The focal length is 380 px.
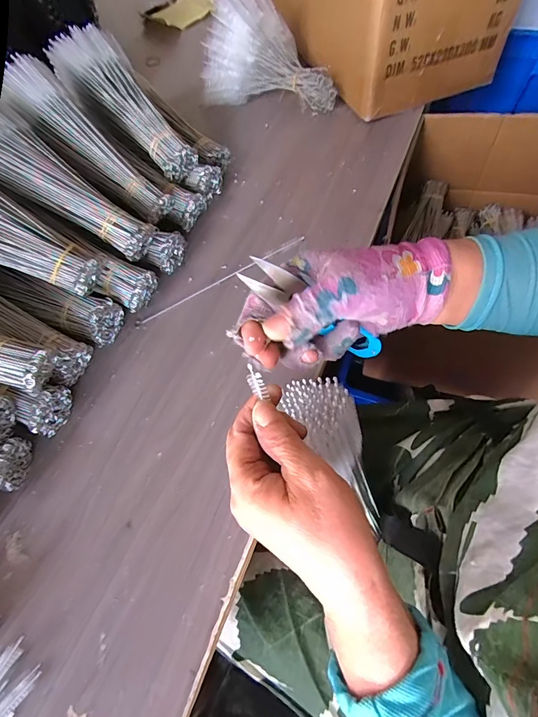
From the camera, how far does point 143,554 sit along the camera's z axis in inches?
12.91

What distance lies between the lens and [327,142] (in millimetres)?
595

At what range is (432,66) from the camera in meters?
0.574

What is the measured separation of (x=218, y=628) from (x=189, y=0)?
121.1 cm

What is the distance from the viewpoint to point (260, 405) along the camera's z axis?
240mm

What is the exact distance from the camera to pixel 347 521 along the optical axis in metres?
0.197

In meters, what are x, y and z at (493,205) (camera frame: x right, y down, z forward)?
(0.408, -0.277, 0.694)

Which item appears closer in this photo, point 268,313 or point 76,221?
point 268,313

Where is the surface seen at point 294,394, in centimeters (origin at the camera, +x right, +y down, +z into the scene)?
(2.2, 3.2, 33.2)

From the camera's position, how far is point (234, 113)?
0.676 metres

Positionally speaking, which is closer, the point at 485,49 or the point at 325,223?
the point at 325,223

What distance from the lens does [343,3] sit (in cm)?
58.4

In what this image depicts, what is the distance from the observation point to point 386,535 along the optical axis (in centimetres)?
35.1

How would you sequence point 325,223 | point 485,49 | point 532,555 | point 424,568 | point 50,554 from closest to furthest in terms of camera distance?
1. point 532,555
2. point 424,568
3. point 50,554
4. point 325,223
5. point 485,49

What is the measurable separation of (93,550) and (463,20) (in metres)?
0.807

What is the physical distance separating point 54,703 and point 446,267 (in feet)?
1.363

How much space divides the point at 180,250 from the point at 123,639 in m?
0.400

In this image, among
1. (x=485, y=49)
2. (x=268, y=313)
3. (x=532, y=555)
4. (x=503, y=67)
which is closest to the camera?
(x=532, y=555)

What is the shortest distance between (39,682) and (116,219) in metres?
0.422

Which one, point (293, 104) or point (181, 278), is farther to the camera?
point (293, 104)

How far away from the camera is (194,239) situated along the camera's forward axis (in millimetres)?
514

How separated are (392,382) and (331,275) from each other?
27.29 inches

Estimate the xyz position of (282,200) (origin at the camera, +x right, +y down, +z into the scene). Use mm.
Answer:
(18, -223, 538)
